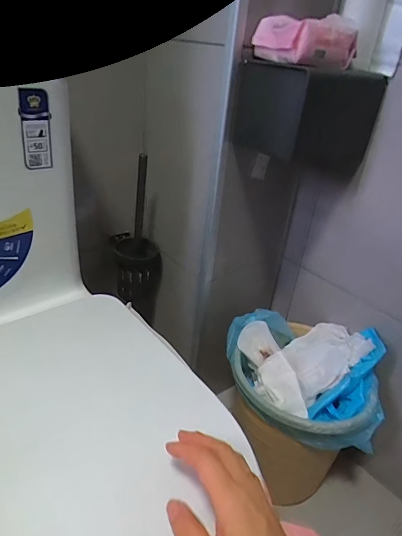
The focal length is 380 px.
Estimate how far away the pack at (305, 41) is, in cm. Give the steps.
Edge pixels: (253, 33), (356, 45)
True span ≈ 15.2 cm
Apparent span = √((356 - 253)² + (45 - 33)²) = 104 px
Depth = focal length × true span / apparent span = 380 × 15.2 / 104 = 55.5 cm
